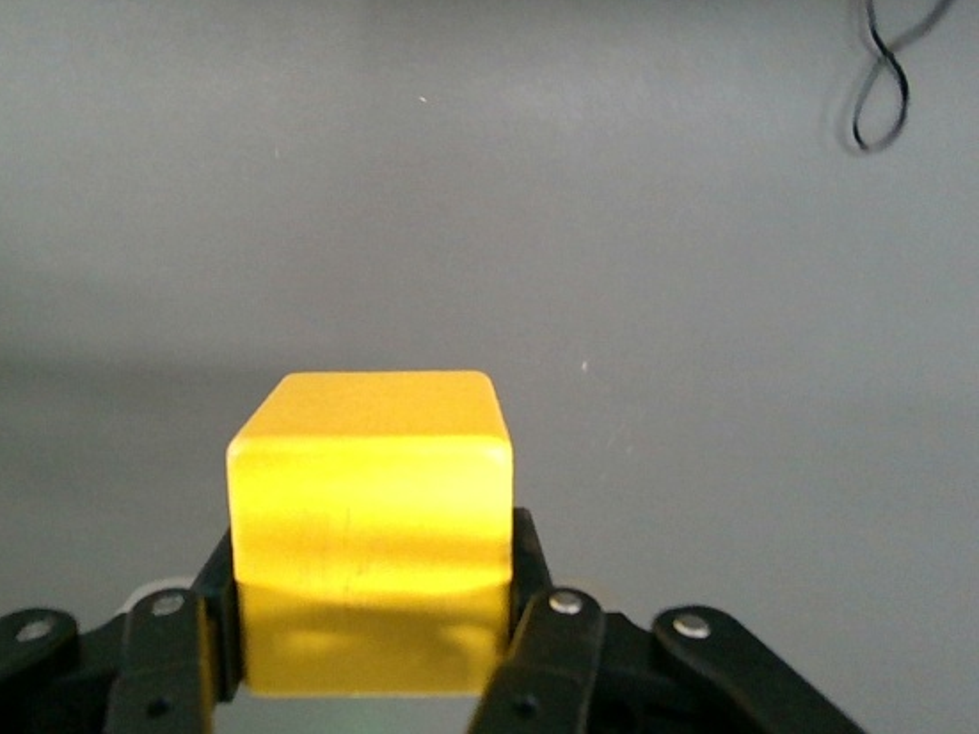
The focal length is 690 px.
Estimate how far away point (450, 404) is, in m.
0.145
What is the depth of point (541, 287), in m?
0.572
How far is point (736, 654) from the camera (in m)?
0.100
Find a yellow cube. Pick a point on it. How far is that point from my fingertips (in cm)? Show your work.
Where the fingertips would meet: at (369, 560), depth ≈ 16.4 cm
Yellow cube: at (372, 477), depth ≈ 12.2 cm
Forward = object depth − fingertip depth = 12.2 − 16.4 = -4.2 cm
Right of the fingertips ≈ 0.3 cm
Down from the fingertips ≈ -3.0 cm
Total distance = √(forward² + right² + down²) = √((-4.2)² + 0.3² + (-3.0)²) = 5.2 cm
